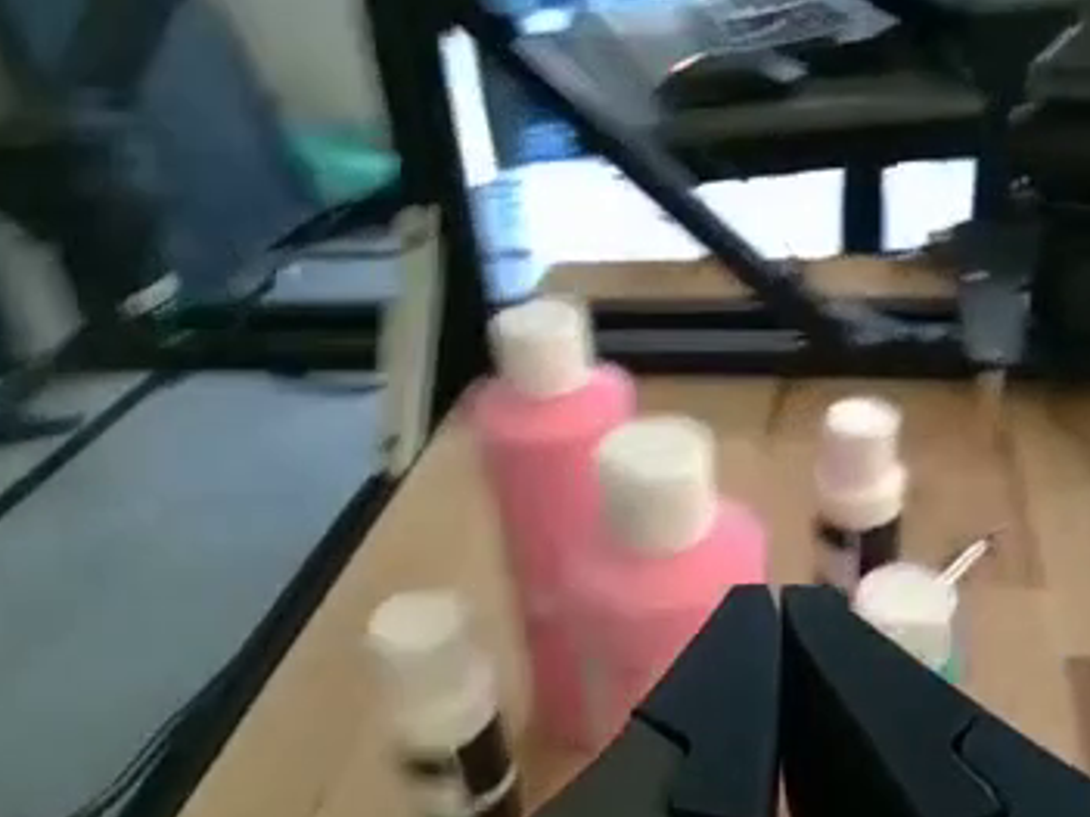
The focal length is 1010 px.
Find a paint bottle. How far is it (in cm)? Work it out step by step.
Position in the image: (442, 694)
Edge pixels: (396, 730), (498, 703)
Apparent size = √((498 - 396)² + (730 - 703)²) = 106 px
Physical size ≈ 3.0 cm
Depth = focal length × physical size / apparent size = 1010 × 3.0 / 106 = 28.6 cm
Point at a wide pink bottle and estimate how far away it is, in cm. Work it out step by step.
Position in the image: (678, 551)
Edge pixels: (569, 577), (765, 577)
Apparent size = 765 - 569 = 196 px
Physical size ≈ 4.7 cm
Depth = focal length × physical size / apparent size = 1010 × 4.7 / 196 = 24.2 cm
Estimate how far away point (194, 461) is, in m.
2.211
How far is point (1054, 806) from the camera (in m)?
0.060
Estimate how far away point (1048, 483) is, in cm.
49.0
